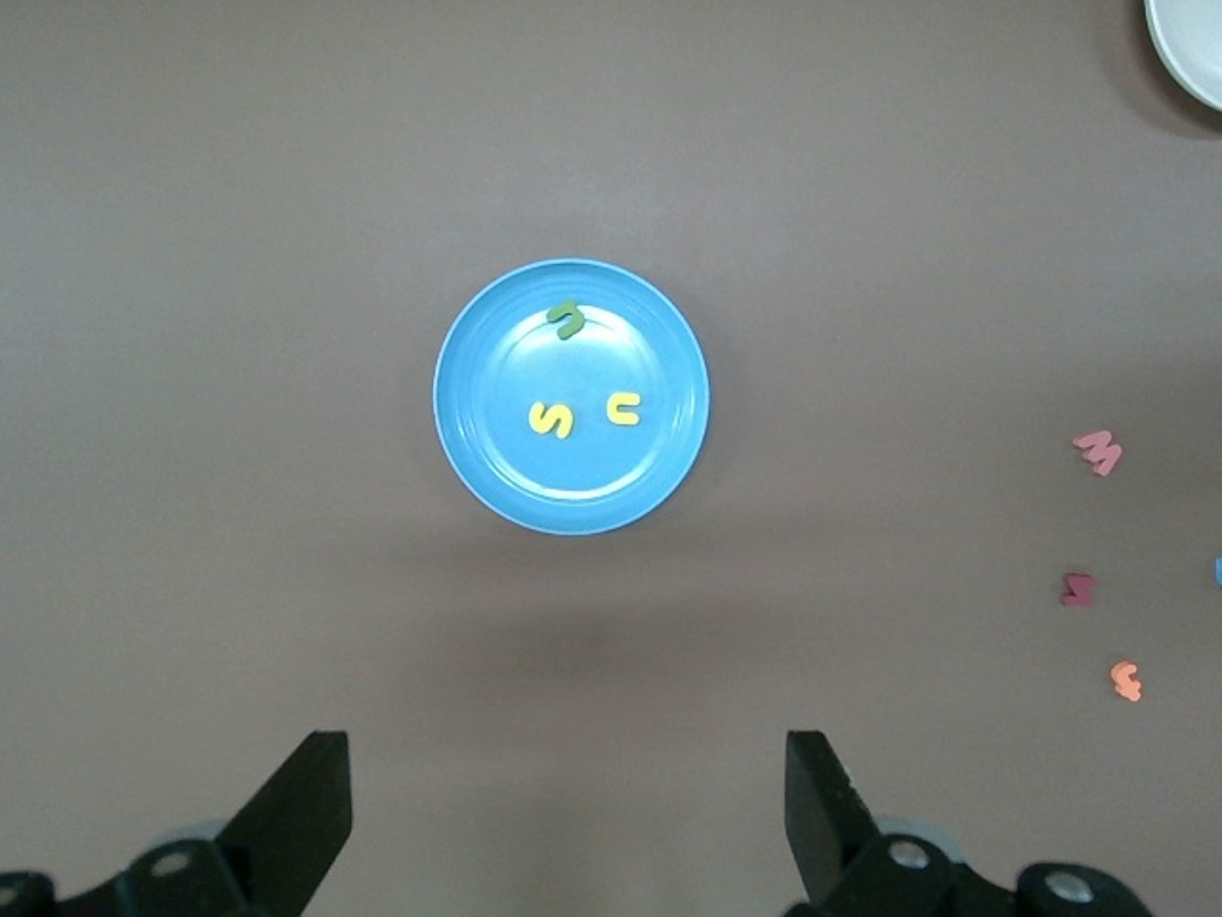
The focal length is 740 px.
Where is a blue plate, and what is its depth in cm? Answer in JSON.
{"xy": [569, 383], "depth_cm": 54.6}
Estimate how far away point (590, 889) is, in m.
0.609
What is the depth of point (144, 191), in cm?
53.2
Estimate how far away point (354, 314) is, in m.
0.544
